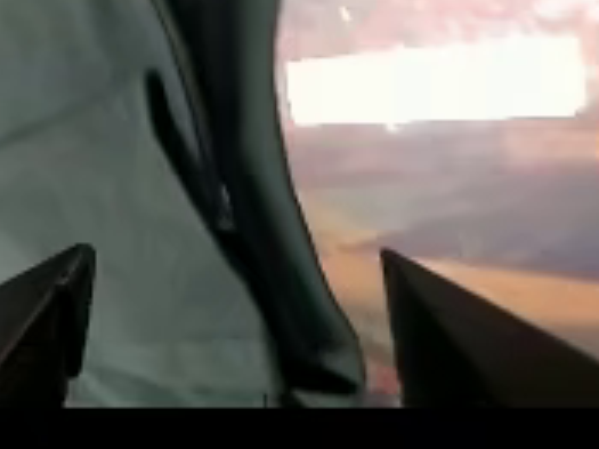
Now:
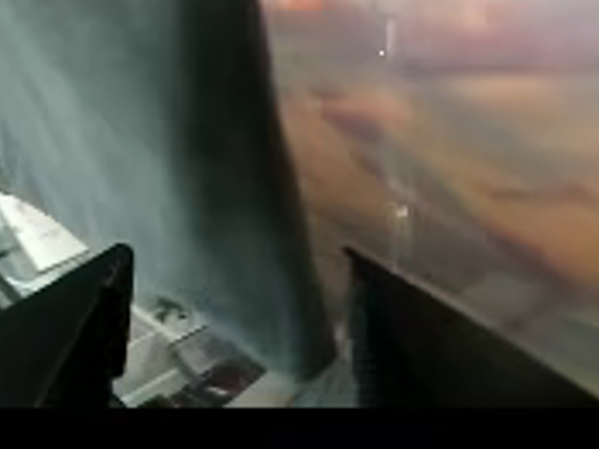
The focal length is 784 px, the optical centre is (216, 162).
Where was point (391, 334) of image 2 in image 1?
on the gripper
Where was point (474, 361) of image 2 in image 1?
on the gripper
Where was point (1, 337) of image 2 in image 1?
on the gripper
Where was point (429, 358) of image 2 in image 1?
on the gripper
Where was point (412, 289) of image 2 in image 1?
on the gripper
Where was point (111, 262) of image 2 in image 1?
on the gripper
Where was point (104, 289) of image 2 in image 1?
on the gripper
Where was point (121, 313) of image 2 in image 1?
on the gripper
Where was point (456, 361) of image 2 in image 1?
on the gripper
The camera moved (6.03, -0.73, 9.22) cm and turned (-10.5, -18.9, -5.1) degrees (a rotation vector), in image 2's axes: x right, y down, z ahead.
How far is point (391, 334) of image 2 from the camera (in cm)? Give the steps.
Match in image 1: it moves with the camera, so can't triangulate
Depth ≈ 12.9 cm
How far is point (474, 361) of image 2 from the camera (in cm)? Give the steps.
Match in image 1: it moves with the camera, so can't triangulate
Depth ≈ 11.3 cm
